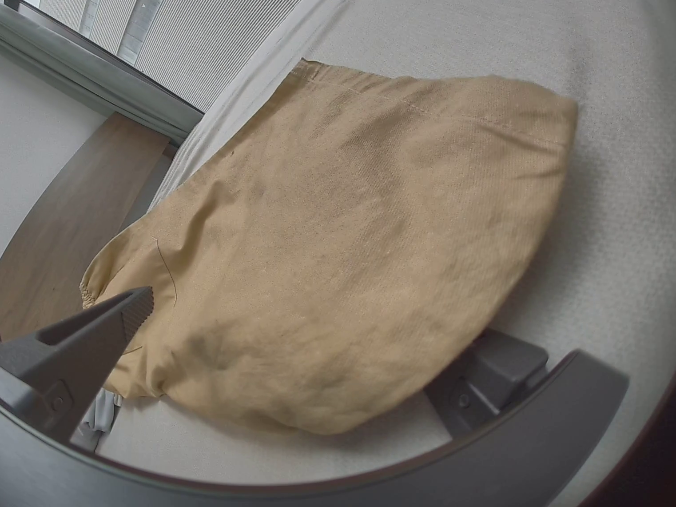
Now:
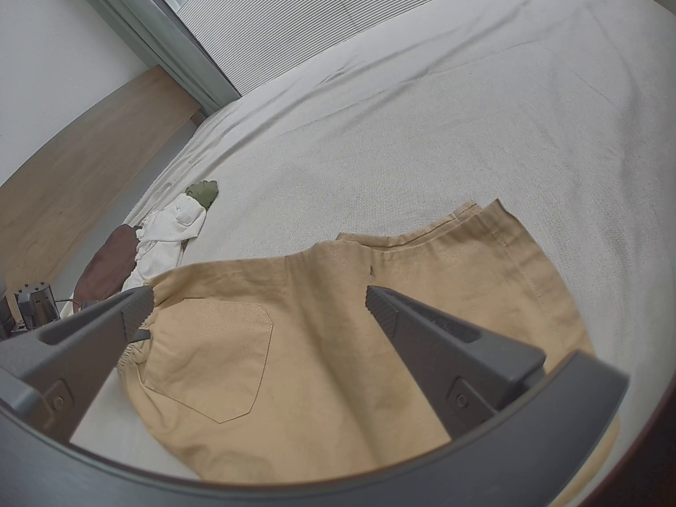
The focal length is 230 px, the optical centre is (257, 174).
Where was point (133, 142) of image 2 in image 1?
[108, 196]
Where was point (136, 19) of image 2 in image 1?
[80, 74]
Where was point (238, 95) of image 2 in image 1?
[202, 114]
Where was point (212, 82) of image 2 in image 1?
[173, 112]
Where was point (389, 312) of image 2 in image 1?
on the gripper
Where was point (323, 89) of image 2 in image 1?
[265, 65]
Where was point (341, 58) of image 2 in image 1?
[281, 32]
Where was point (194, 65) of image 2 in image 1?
[149, 100]
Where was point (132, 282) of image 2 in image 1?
hidden
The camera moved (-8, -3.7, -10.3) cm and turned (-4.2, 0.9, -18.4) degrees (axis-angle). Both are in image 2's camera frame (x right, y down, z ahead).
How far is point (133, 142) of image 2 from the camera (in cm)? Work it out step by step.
In image 1: (108, 196)
Lens distortion: too large to triangulate
Depth ≈ 105.0 cm
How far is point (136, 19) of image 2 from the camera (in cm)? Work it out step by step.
In image 1: (80, 74)
Lens distortion: too large to triangulate
Depth ≈ 105.5 cm
